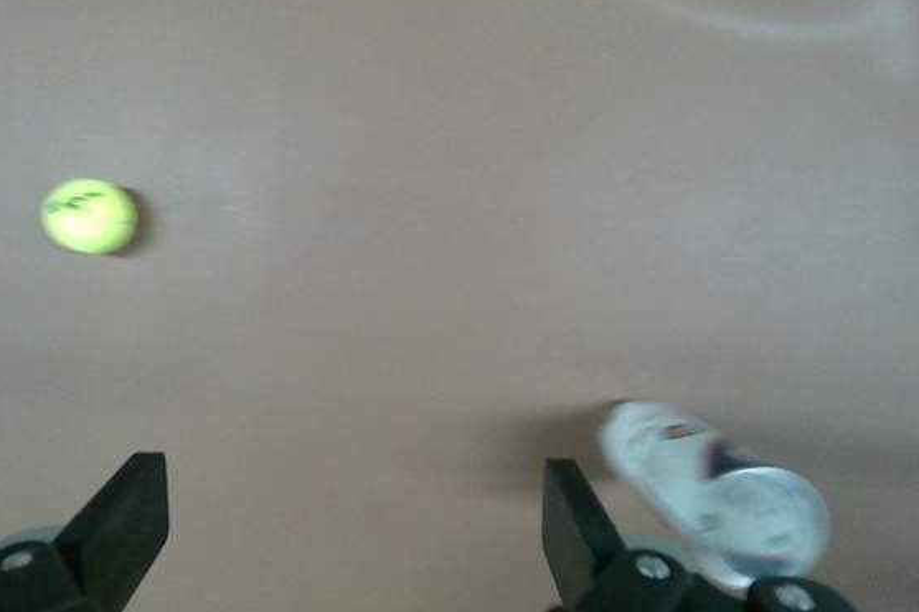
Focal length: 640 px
The three-part move needed to put the fingertips on the can at (711, 492) is 0.208 meters right, 0.109 meters down and 0.225 meters forward.
